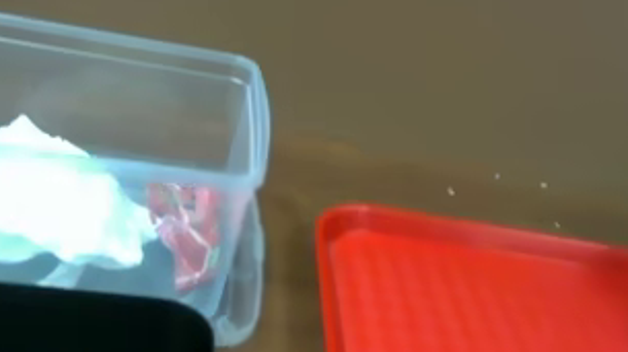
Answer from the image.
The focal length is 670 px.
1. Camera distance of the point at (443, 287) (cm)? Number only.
45.8
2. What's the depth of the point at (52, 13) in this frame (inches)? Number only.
22.6
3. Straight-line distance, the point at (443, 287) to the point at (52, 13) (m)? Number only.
0.399
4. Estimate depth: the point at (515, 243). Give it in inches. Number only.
20.5
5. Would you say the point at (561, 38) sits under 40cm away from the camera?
no
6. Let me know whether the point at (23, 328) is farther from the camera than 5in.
yes
